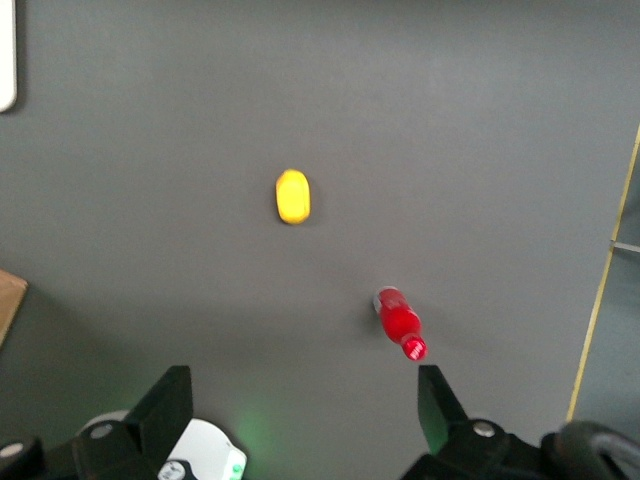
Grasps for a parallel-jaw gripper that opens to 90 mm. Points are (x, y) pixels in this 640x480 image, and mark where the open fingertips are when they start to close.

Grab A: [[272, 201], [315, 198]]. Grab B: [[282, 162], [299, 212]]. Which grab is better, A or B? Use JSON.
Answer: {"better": "A", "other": "finger_hits_object"}

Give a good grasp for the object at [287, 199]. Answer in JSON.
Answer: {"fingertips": [[271, 196], [315, 196]]}

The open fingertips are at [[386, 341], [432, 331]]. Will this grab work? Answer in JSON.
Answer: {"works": true}

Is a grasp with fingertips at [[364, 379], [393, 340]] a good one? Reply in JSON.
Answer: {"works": false, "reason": "finger_hits_object"}

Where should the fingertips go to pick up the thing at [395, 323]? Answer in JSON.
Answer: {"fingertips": [[382, 341], [436, 330]]}

